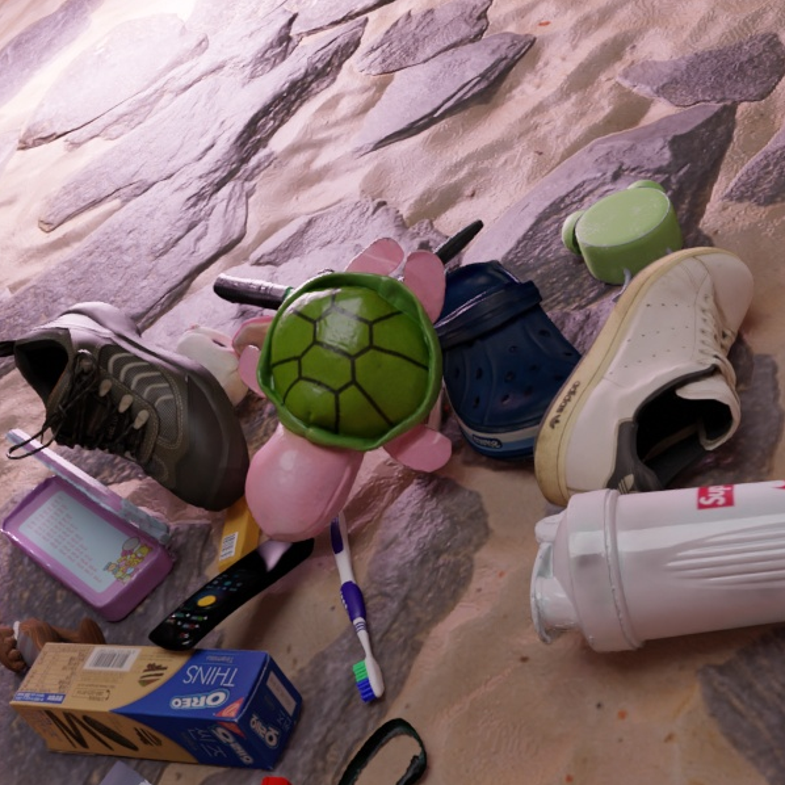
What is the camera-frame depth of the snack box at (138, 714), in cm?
82.1
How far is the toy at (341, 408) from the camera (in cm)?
89.0
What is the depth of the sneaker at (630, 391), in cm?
80.2
